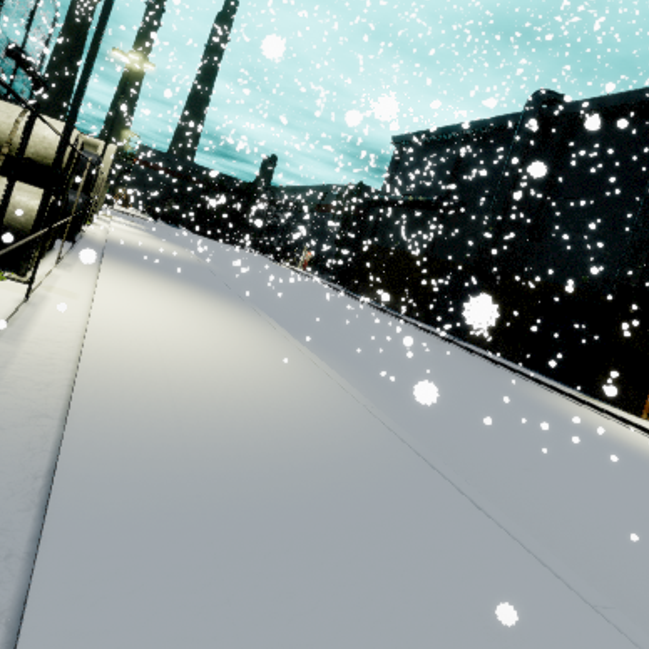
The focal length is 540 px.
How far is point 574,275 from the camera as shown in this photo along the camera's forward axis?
29939 millimetres

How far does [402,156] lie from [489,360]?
26792 mm

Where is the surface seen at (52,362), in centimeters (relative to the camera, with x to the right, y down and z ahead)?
(-377, 49, 729)

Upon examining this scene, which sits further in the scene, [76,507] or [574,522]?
[574,522]

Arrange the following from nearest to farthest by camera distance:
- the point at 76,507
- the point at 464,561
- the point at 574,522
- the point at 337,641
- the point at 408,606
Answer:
the point at 337,641 → the point at 76,507 → the point at 408,606 → the point at 464,561 → the point at 574,522

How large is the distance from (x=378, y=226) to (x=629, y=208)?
25.8 m

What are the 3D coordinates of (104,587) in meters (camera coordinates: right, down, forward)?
(-1.37, 1.60, 3.47)

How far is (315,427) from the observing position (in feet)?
26.2

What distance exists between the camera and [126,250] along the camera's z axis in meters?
22.4

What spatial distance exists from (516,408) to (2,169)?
1605cm

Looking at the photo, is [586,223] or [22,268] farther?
[586,223]

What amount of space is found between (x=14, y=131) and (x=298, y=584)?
12.1 metres

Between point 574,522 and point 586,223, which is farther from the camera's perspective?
point 586,223

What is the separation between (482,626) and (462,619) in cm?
17

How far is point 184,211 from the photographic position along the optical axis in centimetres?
7269

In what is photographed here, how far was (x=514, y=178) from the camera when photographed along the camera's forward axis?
1312 inches

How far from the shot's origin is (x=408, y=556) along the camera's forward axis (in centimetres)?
532

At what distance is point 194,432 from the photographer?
20.6 ft

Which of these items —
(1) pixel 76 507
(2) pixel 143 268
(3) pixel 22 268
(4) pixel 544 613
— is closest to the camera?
(1) pixel 76 507

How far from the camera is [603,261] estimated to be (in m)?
28.5

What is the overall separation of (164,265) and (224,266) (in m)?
13.0

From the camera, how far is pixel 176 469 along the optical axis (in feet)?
17.3

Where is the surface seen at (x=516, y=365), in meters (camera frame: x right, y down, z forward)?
(10.33, 2.00, 30.67)
